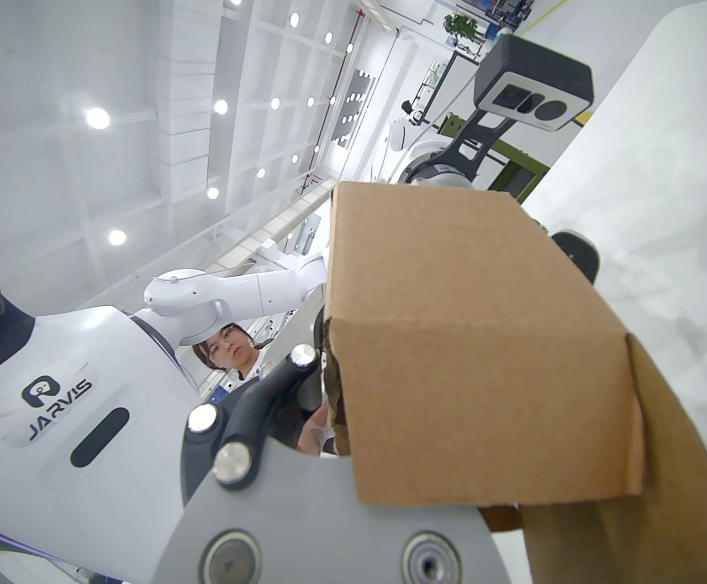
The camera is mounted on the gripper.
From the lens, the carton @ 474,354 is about 0.2 feet away.
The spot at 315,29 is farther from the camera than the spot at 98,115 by 5.2 feet.
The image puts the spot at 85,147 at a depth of 9.1 feet.
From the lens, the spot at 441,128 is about 2.5 feet away.
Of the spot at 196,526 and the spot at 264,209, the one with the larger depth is the spot at 264,209.
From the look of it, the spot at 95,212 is 10.5 feet from the camera.
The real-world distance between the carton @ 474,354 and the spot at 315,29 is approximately 19.8 feet.
